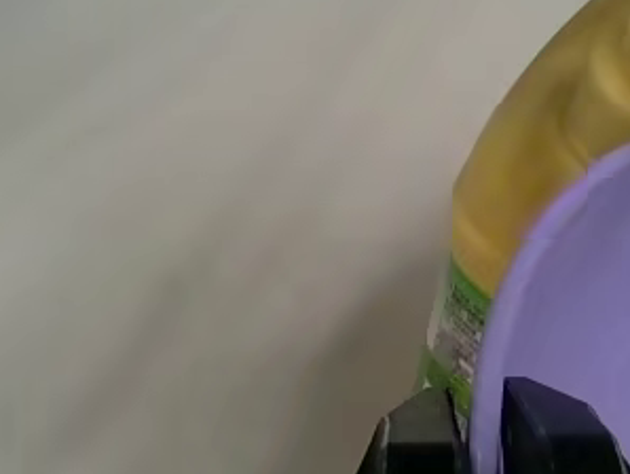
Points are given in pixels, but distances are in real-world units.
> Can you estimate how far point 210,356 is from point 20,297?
Roughly 7.0 centimetres in a straight line.
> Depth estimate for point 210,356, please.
I'd say 28.5 centimetres.
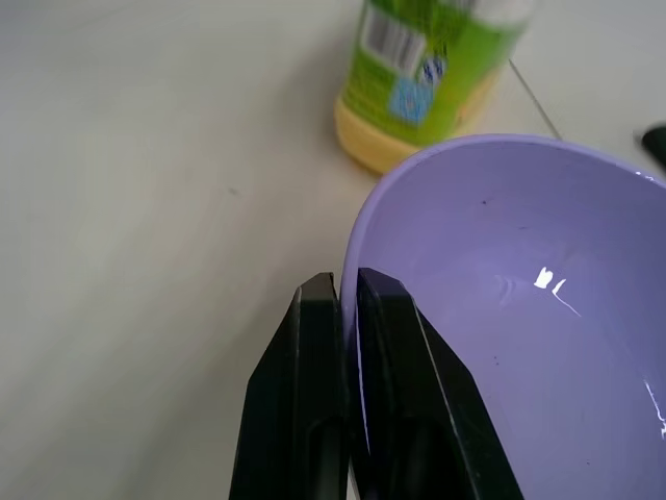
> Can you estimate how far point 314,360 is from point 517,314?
Roughly 10.4 centimetres in a straight line.
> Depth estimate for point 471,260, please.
I'd say 14.5 centimetres.
